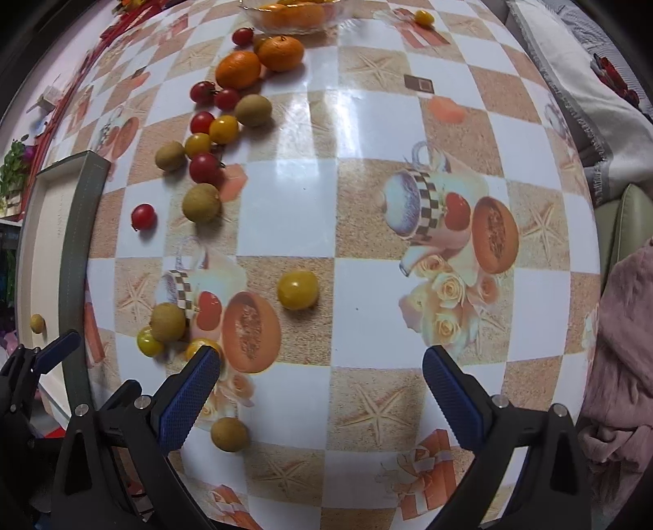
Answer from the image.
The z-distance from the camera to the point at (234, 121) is 14.4 cm.
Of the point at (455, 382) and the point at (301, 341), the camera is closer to the point at (455, 382).
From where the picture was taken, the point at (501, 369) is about 13.4 cm away.
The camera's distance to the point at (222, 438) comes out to 13.2 cm.
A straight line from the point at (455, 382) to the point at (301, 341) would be 9.5 cm long.
